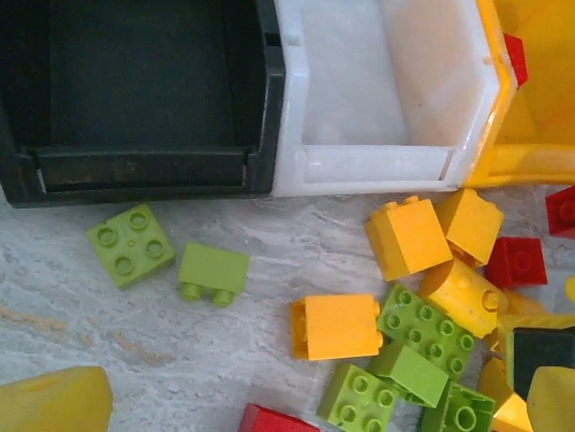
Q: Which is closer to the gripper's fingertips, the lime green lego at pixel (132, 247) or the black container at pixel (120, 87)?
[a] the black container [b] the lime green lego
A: [b] the lime green lego
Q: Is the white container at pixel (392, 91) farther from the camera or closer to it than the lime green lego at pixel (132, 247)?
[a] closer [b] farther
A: [b] farther
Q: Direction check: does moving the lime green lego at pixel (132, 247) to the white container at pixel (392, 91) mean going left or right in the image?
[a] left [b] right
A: [b] right
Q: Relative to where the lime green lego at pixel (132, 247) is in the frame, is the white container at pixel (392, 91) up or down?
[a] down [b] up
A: [b] up
